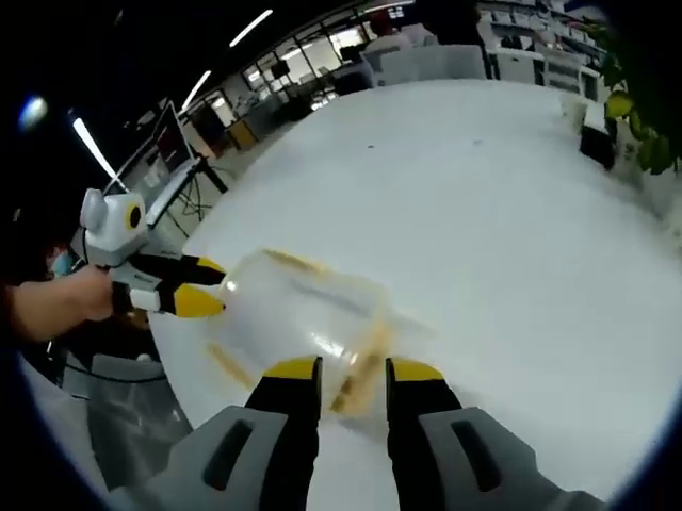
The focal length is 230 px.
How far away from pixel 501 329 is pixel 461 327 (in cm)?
3.7

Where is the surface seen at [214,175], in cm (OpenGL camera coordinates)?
(-56.4, 35.1, -77.1)

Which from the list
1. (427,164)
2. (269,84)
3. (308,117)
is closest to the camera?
(427,164)

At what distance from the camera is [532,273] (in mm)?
166

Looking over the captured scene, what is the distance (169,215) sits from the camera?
2.730 ft

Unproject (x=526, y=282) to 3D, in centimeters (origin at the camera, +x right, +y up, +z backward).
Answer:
(16.5, -2.2, -16.4)

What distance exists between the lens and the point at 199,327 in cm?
31.0

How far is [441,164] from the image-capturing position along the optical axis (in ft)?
1.00

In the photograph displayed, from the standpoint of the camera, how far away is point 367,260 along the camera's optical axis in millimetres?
254

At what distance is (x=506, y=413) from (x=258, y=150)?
15.322 feet

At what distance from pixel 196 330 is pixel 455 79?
3.591 ft

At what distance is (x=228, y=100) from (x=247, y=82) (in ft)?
2.12

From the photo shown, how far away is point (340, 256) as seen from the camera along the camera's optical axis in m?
0.27

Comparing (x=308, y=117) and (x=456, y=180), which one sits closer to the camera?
(x=456, y=180)

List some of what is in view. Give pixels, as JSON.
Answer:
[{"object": "yellow latch", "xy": [357, 367]}, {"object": "chair", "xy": [117, 426]}]

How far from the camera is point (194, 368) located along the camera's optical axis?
0.856 feet

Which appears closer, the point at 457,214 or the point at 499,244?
the point at 499,244

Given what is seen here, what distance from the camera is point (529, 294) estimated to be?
0.517ft
